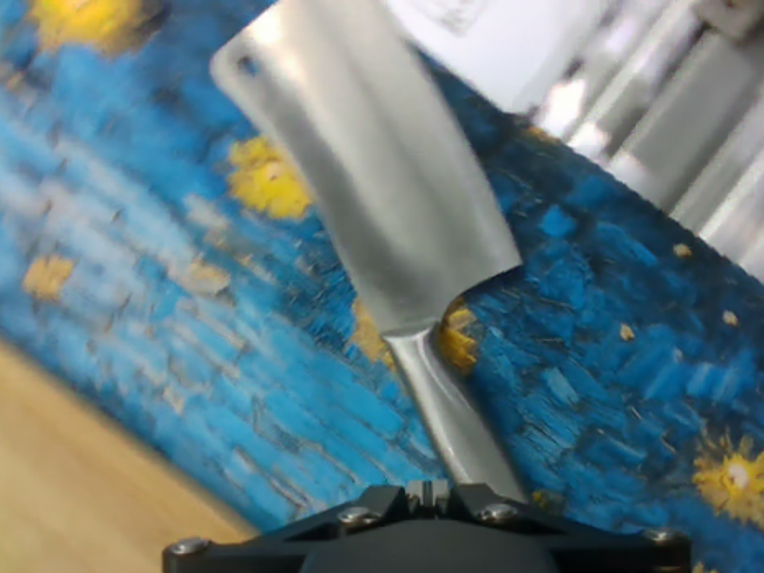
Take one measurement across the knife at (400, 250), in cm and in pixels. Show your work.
Real size: about 8.1 cm
Edge pixels: (351, 280), (493, 196)
Apparent size = sqrt((493 - 351)^2 + (280 - 196)^2) = 165 px
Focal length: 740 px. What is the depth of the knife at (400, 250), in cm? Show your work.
Distance from the camera = focal length * real size / apparent size = 740 * 8.1 / 165 = 36.3 cm
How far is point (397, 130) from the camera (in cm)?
36.4
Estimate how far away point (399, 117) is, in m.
0.36
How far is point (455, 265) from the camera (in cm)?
36.5
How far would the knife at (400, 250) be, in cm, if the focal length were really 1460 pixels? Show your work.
Distance from the camera = focal length * real size / apparent size = 1460 * 8.1 / 165 = 71.7 cm
